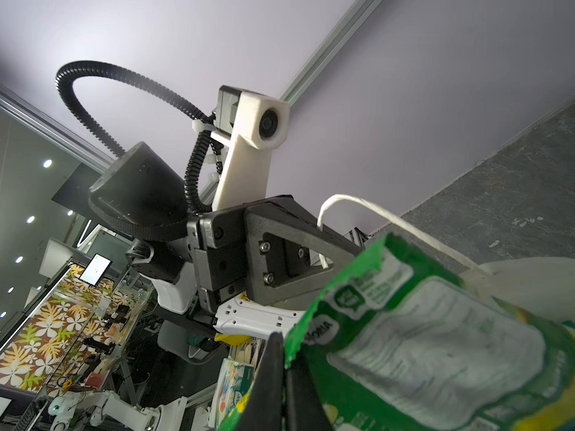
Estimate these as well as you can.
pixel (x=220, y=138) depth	15.1 centimetres.
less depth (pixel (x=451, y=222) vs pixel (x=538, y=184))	Pixel (x=538, y=184).
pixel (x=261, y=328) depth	42.0 centimetres.
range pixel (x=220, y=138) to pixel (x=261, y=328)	35.1 centimetres.
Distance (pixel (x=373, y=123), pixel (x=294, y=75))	18.5 centimetres.
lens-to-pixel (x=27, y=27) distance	41.9 centimetres.
